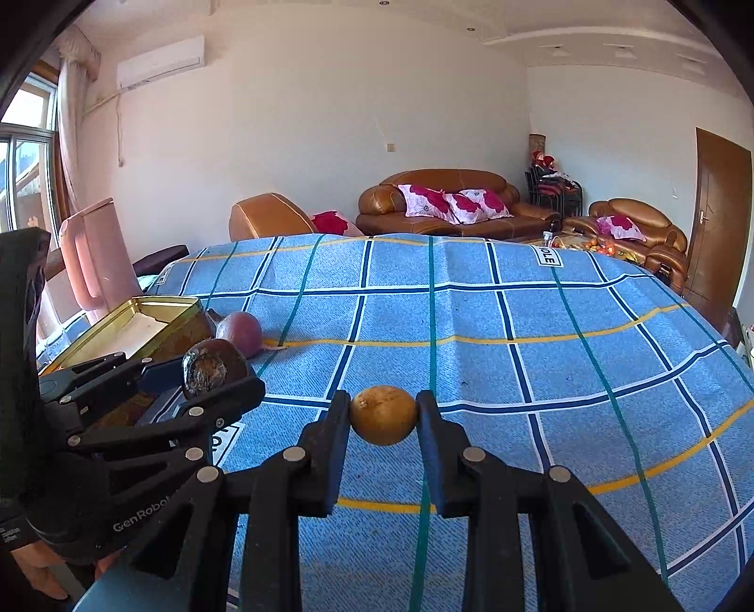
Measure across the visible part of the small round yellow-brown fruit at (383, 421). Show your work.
Physical size ≈ 2.3 cm
Edge pixels: (383, 385), (383, 445)
Size in pixels = 445 - 385 = 60 px
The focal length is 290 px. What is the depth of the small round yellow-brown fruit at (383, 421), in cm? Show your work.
Depth = focal length * physical size / size in pixels = 290 * 2.3 / 60 = 11.1 cm
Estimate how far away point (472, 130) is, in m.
2.79
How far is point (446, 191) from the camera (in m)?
2.61
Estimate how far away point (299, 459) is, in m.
0.07
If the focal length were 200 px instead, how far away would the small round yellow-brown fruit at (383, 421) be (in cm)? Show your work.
Depth = focal length * physical size / size in pixels = 200 * 2.3 / 60 = 7.7 cm
